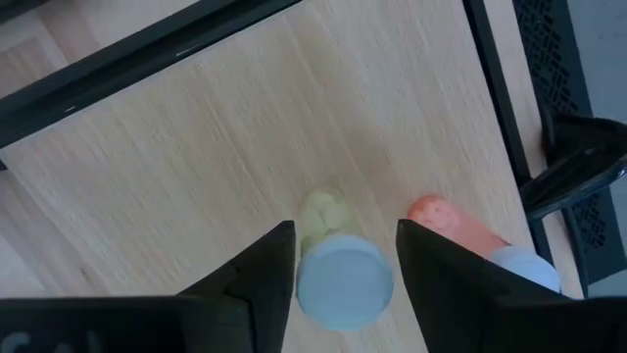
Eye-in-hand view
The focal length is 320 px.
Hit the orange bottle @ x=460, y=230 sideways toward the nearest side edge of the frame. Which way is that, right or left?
Right
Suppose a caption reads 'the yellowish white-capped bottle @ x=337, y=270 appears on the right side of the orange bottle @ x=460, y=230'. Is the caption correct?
No
